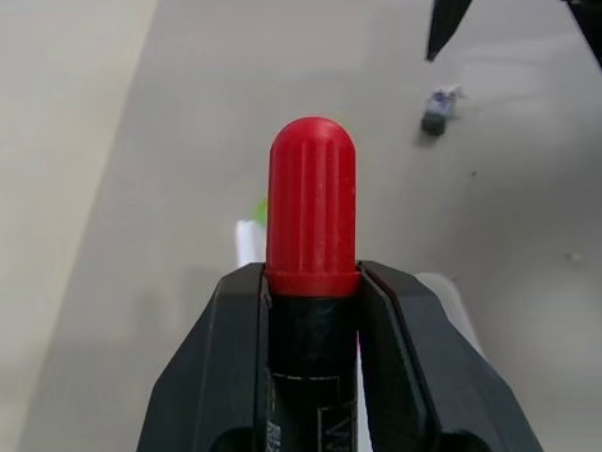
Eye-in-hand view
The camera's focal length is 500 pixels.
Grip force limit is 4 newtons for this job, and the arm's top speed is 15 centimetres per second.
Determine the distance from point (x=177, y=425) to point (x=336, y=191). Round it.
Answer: Roughly 5 cm.
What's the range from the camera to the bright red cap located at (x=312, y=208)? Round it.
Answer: Somewhere near 9 cm.
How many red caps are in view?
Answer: There is one red cap.
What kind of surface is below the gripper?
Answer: A plain, smooth grey surface
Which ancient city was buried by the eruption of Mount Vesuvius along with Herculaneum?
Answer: Pompeii
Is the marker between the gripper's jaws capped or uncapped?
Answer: Capped
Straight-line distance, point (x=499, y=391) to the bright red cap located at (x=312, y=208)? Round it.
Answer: Looks like 4 cm.
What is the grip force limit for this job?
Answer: The grip force limit is 4 newtons.
